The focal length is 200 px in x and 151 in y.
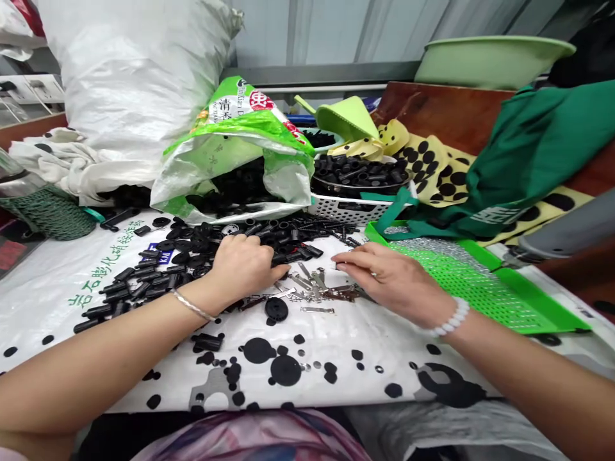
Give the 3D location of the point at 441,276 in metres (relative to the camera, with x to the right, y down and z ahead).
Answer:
(0.200, 0.095, 0.376)

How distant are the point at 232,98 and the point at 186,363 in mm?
552

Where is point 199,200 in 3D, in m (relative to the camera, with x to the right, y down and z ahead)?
(-0.228, -0.087, 0.382)

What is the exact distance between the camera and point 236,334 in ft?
0.803

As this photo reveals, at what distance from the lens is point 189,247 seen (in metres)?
0.337

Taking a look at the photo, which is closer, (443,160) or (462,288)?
(462,288)

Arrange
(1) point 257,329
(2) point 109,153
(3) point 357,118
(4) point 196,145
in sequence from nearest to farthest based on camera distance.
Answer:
(4) point 196,145 → (1) point 257,329 → (2) point 109,153 → (3) point 357,118

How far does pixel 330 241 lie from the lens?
0.414 m

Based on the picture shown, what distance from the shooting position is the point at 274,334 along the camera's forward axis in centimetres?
25.5

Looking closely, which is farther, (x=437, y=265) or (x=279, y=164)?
(x=437, y=265)

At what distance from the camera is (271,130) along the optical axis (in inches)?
10.71

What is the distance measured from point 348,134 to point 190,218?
2.083ft

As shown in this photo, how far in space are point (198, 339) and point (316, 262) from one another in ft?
0.752

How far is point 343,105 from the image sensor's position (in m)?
0.518

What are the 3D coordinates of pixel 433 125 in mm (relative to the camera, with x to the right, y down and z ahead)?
(260, -301, 510)

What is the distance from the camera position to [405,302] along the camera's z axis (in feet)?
0.716

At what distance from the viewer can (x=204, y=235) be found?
0.357 m

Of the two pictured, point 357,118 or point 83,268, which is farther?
point 357,118

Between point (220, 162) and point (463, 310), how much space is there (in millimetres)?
381

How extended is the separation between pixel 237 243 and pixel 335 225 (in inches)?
9.25

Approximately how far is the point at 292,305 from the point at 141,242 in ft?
1.089

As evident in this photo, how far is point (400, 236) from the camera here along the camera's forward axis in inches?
17.05

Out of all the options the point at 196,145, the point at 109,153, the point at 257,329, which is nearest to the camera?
the point at 196,145
